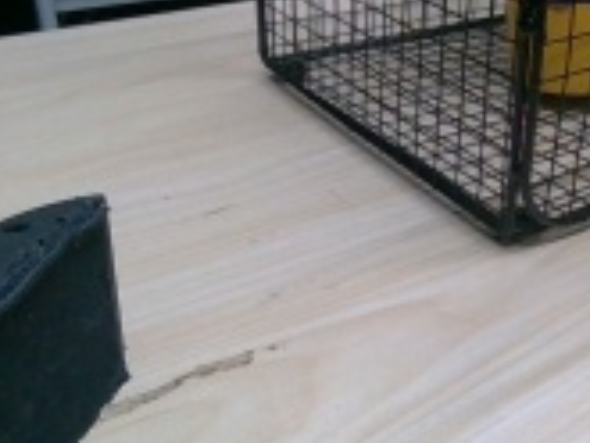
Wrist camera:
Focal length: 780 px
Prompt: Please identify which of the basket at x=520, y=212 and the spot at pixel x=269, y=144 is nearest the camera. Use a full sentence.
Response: Of the basket at x=520, y=212 and the spot at pixel x=269, y=144, the lower depth value goes to the basket at x=520, y=212.

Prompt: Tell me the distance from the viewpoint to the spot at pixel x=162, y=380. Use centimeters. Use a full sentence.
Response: The spot at pixel x=162, y=380 lies at roughly 23.3 cm from the camera.

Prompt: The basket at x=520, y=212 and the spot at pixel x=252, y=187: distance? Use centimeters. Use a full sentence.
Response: The straight-line distance between the basket at x=520, y=212 and the spot at pixel x=252, y=187 is 11.0 cm.

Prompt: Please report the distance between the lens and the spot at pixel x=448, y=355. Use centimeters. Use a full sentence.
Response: The spot at pixel x=448, y=355 appears at a camera distance of 23.2 cm.

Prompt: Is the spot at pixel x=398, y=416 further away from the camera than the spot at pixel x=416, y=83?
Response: no

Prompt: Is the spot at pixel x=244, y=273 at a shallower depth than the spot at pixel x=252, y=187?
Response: yes

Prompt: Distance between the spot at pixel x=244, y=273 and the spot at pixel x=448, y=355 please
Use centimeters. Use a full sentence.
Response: From the spot at pixel x=244, y=273 to the spot at pixel x=448, y=355 it is 7.9 cm.

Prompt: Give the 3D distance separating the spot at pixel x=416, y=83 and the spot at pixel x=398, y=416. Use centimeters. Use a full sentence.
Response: The Euclidean distance from the spot at pixel x=416, y=83 to the spot at pixel x=398, y=416 measures 23.4 cm.

